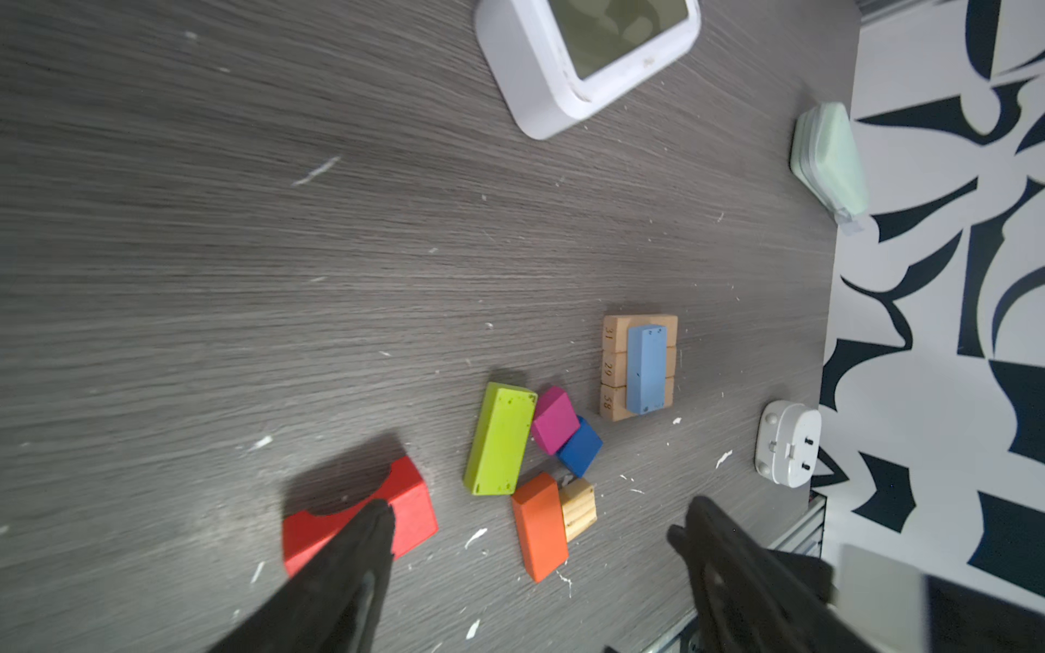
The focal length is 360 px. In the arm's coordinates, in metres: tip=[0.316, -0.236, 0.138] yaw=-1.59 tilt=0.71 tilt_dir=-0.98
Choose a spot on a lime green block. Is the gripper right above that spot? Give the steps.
Lime green block: at (502, 431)
Going straight down, the gripper lands at: (396, 399)
Offset right in the image ~ 0.056 m
Offset up in the image ~ -0.025 m
Image right, in the arm's axes = (cos(yaw), sin(yaw)) = (cos(-1.59), sin(-1.59)) = (-0.019, -1.000)
Image up, in the arm's axes = (-sin(yaw), cos(yaw)) = (1.000, -0.019)
Move = offset right * image right + offset up * image up = 0.056 * (-0.019, -1.000) + (-0.025) * (1.000, -0.019) = (-0.026, -0.056) m
Target = tip + move = (0.316, -0.236) + (-0.026, -0.056) = (0.290, -0.292) m
Distance to move = sqrt((-0.026)**2 + (-0.056)**2) = 0.062 m
Lined up (within 0.02 m)? 0.062 >= 0.02, so no
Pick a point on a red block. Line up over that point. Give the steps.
Red block: at (310, 529)
Going straight down, the gripper lands at: (396, 399)
Offset right in the image ~ -0.042 m
Offset up in the image ~ -0.043 m
Image right, in the arm's axes = (cos(yaw), sin(yaw)) = (cos(-1.59), sin(-1.59)) = (-0.019, -1.000)
Image up, in the arm's axes = (-sin(yaw), cos(yaw)) = (1.000, -0.019)
Move = offset right * image right + offset up * image up = -0.042 * (-0.019, -1.000) + (-0.043) * (1.000, -0.019) = (-0.042, 0.043) m
Target = tip + move = (0.316, -0.236) + (-0.042, 0.043) = (0.274, -0.193) m
Distance to move = sqrt((-0.042)**2 + 0.043**2) = 0.060 m
Lined up before moving (within 0.02 m)? 0.060 >= 0.02, so no
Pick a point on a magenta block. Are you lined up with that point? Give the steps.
Magenta block: at (557, 425)
Going straight down, the gripper lands at: (396, 399)
Offset right in the image ~ 0.099 m
Offset up in the image ~ -0.031 m
Image right, in the arm's axes = (cos(yaw), sin(yaw)) = (cos(-1.59), sin(-1.59)) = (-0.019, -1.000)
Image up, in the arm's axes = (-sin(yaw), cos(yaw)) = (1.000, -0.019)
Move = offset right * image right + offset up * image up = 0.099 * (-0.019, -1.000) + (-0.031) * (1.000, -0.019) = (-0.033, -0.098) m
Target = tip + move = (0.316, -0.236) + (-0.033, -0.098) = (0.283, -0.334) m
Distance to move = sqrt((-0.033)**2 + (-0.098)**2) = 0.103 m
Lined up (within 0.02 m)? 0.103 >= 0.02, so no
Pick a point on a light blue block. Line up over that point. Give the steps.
Light blue block: at (647, 338)
Going straight down, the gripper lands at: (396, 399)
Offset right in the image ~ 0.170 m
Offset up in the image ~ 0.018 m
Image right, in the arm's axes = (cos(yaw), sin(yaw)) = (cos(-1.59), sin(-1.59)) = (-0.019, -1.000)
Image up, in the arm's axes = (-sin(yaw), cos(yaw)) = (1.000, -0.019)
Move = offset right * image right + offset up * image up = 0.170 * (-0.019, -1.000) + 0.018 * (1.000, -0.019) = (0.015, -0.170) m
Target = tip + move = (0.316, -0.236) + (0.015, -0.170) = (0.331, -0.406) m
Distance to move = sqrt(0.015**2 + (-0.170)**2) = 0.171 m
Lined up before moving (within 0.02 m)? 0.171 >= 0.02, so no
